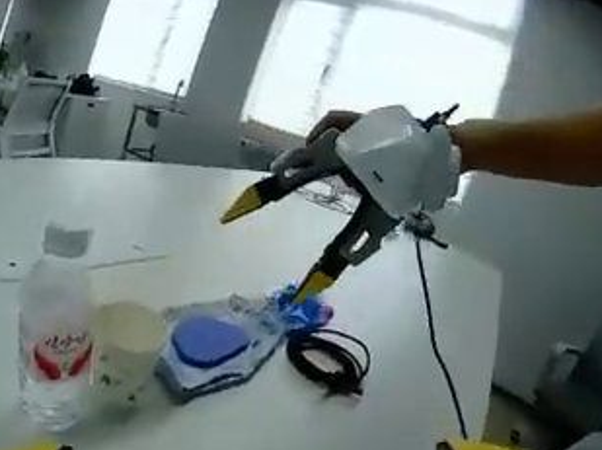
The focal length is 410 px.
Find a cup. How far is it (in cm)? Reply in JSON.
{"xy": [133, 332], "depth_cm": 33.3}
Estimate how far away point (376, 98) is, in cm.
248.0
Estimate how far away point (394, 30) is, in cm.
232.5
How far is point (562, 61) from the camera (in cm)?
171.2
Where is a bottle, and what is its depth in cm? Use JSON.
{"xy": [55, 293], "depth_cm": 25.0}
